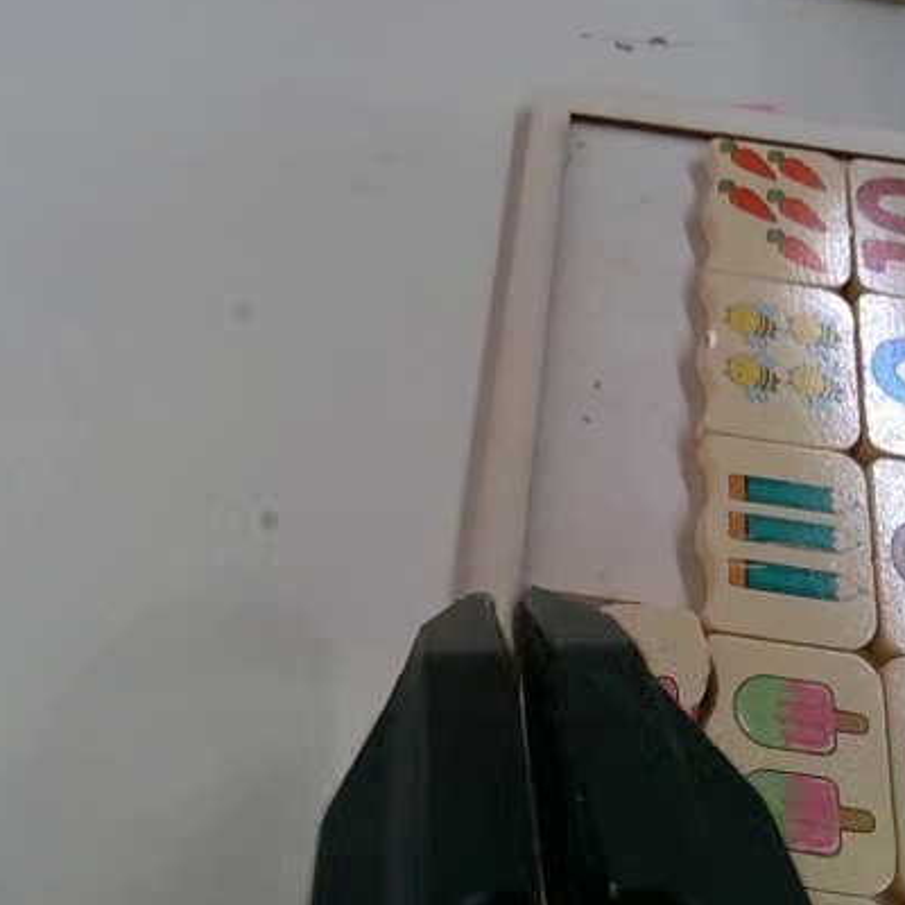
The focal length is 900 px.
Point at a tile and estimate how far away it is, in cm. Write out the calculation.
Pixel: (781, 535)
Opposite edges: (697, 543), (867, 543)
Size in the image = 867 - 697 = 170 px
Actual size ≈ 2.8 cm
Depth = focal length · actual size / size in the image = 900 · 2.8 / 170 = 14.8 cm
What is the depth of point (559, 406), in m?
0.16
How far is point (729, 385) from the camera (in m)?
0.16
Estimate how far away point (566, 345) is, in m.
0.16
